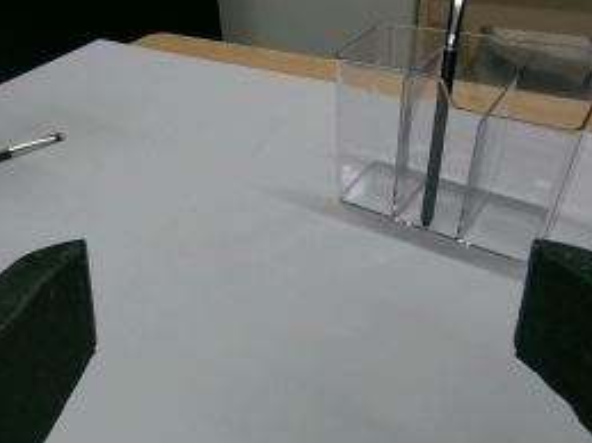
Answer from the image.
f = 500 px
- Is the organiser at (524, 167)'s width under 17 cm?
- Yes
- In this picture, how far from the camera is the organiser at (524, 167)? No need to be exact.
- Looks like 24 cm.
